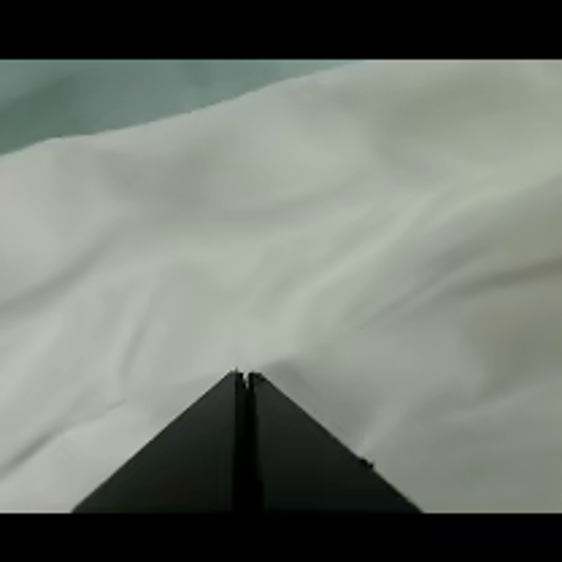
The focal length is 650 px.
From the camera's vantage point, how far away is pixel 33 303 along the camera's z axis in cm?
22.2

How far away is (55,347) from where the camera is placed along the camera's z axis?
0.739 feet

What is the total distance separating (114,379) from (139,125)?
0.093 metres

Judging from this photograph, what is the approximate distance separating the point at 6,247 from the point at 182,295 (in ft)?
0.215

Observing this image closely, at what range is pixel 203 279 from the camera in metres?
0.252

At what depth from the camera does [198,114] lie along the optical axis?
0.248 meters

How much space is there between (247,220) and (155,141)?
0.048 meters

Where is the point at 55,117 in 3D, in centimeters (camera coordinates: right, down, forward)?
(-7.7, -5.6, 22.0)

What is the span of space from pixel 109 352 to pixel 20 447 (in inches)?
1.74

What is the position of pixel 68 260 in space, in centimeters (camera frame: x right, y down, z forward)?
(-7.4, -0.7, 22.5)

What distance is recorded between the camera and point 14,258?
0.216 meters

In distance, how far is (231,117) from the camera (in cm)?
25.5

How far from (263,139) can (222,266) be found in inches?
2.12

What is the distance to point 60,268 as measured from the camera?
224 mm

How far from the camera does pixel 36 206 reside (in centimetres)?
21.9

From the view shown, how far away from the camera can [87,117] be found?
0.226 meters

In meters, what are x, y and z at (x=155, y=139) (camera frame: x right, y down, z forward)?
(-0.046, -0.052, 0.240)

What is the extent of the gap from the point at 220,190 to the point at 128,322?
0.063m
